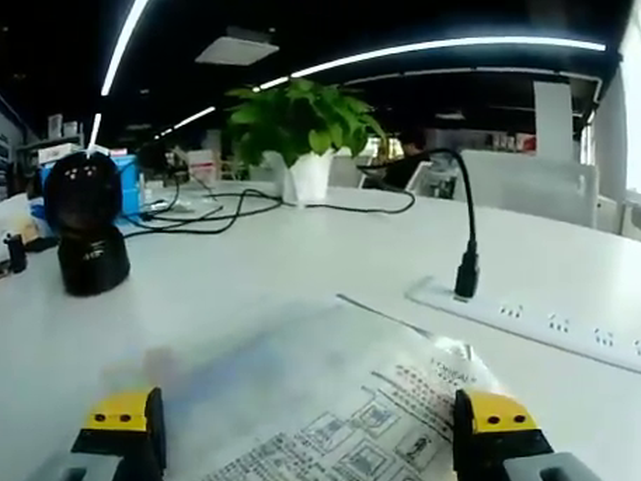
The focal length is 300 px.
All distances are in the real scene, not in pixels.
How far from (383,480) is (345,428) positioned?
29 millimetres

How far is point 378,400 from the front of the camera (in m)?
0.114

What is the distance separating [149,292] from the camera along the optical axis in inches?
9.29

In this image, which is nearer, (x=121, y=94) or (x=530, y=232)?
(x=530, y=232)

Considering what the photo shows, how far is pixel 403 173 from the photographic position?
2.539 meters

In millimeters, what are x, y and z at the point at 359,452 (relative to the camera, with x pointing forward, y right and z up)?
(88, 14, -77)

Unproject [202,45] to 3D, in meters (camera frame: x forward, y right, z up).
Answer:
(3.272, -1.638, 2.750)

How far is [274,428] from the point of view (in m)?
0.101

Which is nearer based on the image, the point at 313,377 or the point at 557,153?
the point at 313,377

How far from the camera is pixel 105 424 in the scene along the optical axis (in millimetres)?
61

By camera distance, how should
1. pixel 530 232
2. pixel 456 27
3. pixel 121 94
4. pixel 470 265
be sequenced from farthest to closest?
1. pixel 121 94
2. pixel 456 27
3. pixel 530 232
4. pixel 470 265

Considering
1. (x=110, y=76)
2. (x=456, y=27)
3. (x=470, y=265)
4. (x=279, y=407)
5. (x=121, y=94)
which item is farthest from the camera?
(x=121, y=94)

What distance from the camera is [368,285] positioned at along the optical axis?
0.817 feet

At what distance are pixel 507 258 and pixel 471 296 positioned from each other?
139mm

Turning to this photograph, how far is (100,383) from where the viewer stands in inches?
4.66

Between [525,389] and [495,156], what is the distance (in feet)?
2.792

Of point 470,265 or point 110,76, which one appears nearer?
point 470,265

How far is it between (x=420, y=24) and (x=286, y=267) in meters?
3.844

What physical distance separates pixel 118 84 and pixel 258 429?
19.447ft

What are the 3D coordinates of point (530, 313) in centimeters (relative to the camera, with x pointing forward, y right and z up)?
(18.4, 16.4, -5.5)

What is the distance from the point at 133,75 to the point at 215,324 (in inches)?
215.09

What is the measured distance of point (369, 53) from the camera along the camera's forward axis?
3656 mm

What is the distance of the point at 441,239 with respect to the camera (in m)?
0.388
